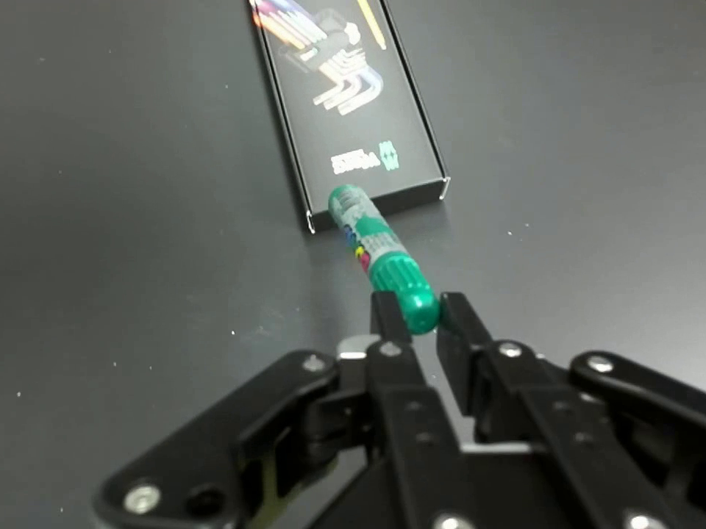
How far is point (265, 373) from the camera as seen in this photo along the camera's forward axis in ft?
0.381

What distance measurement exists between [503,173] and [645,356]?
14.9cm

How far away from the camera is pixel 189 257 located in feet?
1.249

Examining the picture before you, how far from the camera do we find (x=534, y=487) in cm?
8.9

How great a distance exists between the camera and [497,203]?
0.378 metres

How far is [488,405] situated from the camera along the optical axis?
5.08 inches

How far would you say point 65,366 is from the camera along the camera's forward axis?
1.188 feet

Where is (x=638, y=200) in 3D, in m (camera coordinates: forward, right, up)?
(0.373, 0.191, 0.043)

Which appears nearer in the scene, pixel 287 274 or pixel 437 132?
pixel 287 274

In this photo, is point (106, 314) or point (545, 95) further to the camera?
point (545, 95)

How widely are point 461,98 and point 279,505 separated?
13.98 inches

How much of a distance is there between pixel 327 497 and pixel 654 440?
251mm

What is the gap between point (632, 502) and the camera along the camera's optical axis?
0.246ft

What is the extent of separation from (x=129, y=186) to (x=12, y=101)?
0.138m

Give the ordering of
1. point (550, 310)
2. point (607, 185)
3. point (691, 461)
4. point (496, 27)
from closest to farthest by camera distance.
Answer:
point (691, 461) < point (550, 310) < point (607, 185) < point (496, 27)

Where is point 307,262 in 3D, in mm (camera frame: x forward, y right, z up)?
(374, -32, 1)

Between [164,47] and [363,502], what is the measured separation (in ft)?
1.456

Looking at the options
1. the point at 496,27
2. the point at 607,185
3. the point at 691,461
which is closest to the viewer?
the point at 691,461

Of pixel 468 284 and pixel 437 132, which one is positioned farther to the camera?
pixel 437 132

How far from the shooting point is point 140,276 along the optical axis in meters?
0.379

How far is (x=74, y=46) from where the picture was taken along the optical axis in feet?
1.459

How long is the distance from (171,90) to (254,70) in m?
0.068

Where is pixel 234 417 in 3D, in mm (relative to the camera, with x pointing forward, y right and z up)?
(100, -22, -29)
